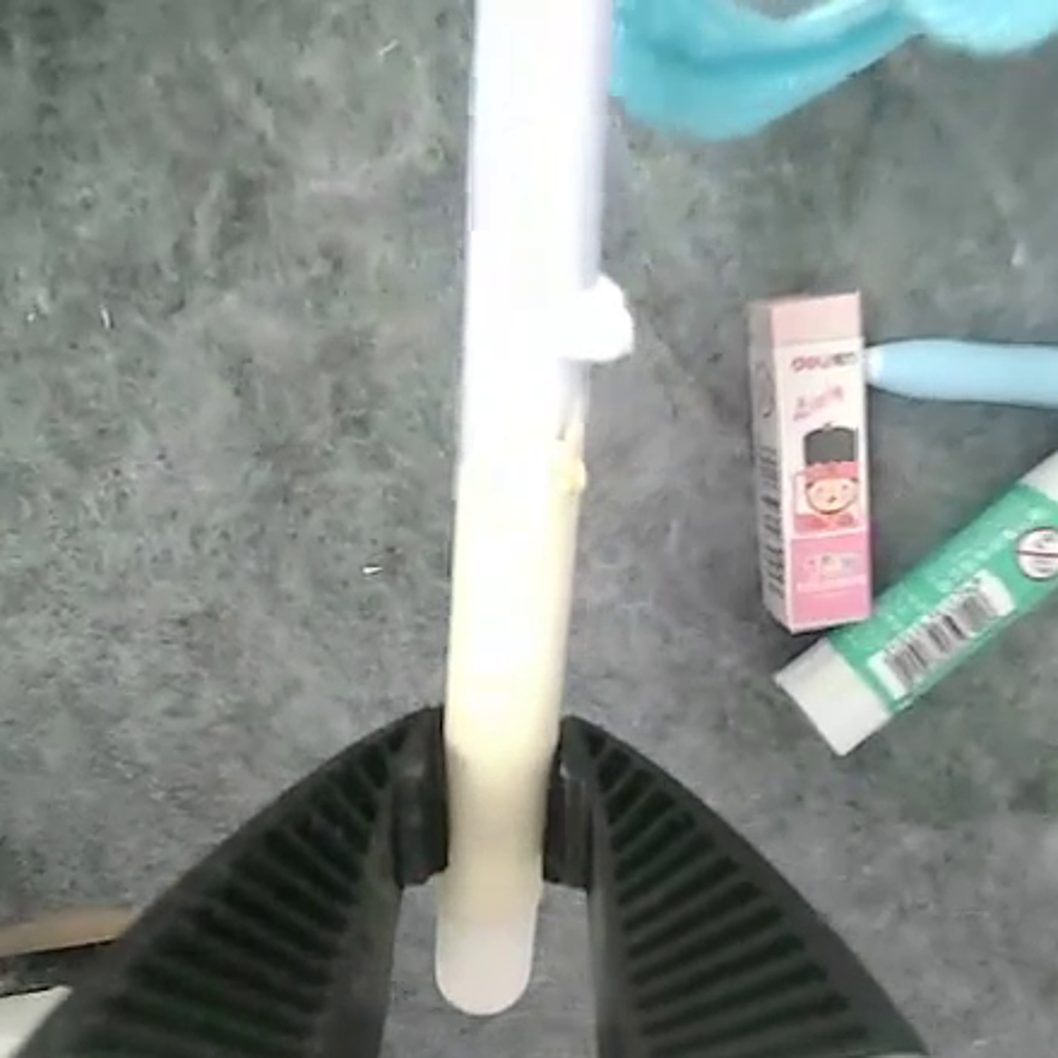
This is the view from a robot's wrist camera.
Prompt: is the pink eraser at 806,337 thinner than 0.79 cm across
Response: No.

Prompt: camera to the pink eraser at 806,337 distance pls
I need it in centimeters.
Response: 18.9 cm.

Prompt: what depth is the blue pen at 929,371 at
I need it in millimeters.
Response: 202 mm.

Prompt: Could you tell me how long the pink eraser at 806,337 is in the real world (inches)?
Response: 2.3 in.

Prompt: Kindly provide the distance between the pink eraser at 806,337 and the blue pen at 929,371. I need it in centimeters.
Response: 2.9 cm.

